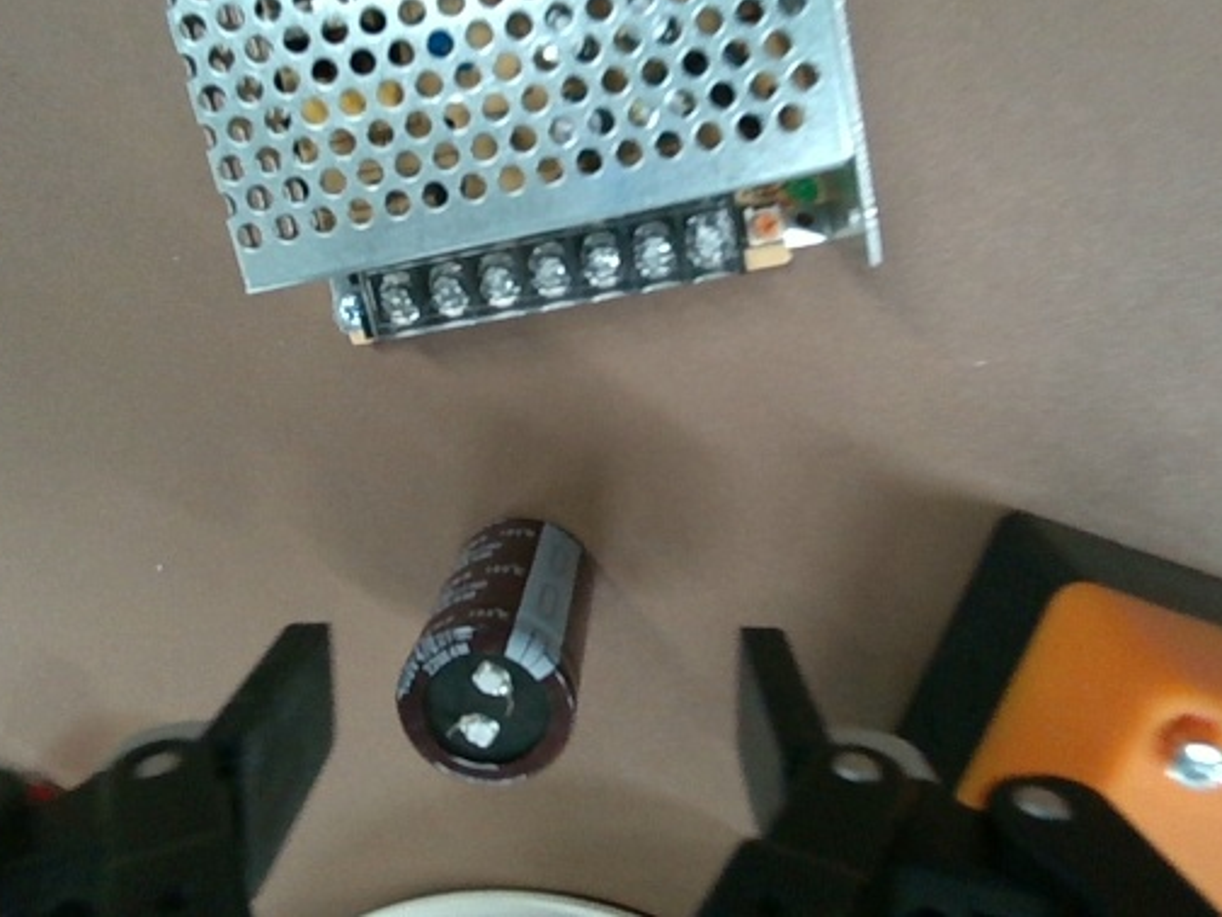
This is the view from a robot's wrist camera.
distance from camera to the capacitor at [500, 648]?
about 14.3 centimetres
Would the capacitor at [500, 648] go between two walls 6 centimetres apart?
yes
